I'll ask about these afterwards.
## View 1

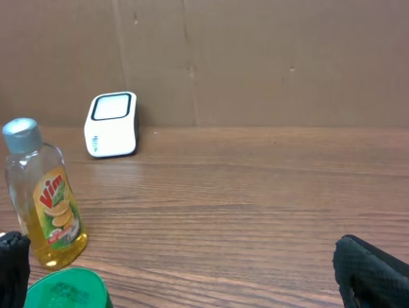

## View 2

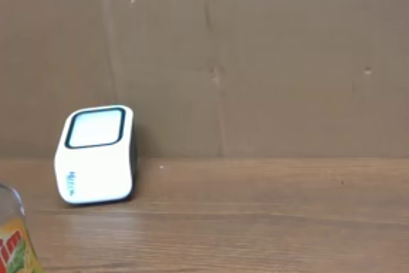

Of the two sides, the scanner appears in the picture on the left.
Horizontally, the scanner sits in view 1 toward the left.
